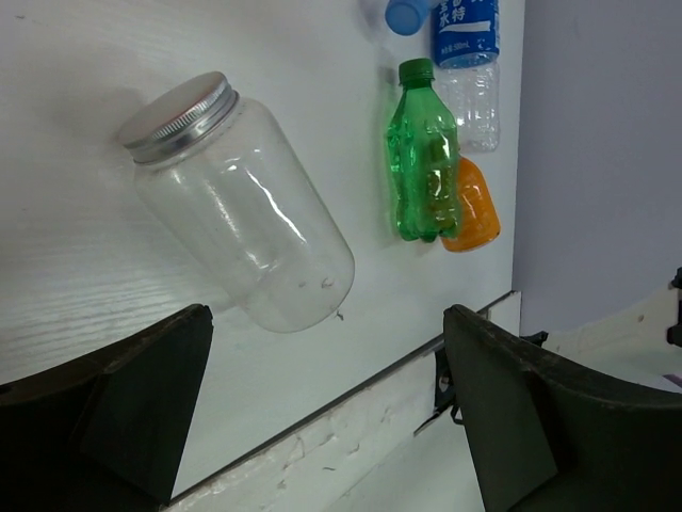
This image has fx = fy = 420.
**What's the distance to pixel (43, 267) from the camera position, in m?**
0.174

**Would you say the unlabelled bottle at (240, 208) or pixel (575, 217) is farther from the camera?**
pixel (575, 217)

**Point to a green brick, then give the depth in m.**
not in frame

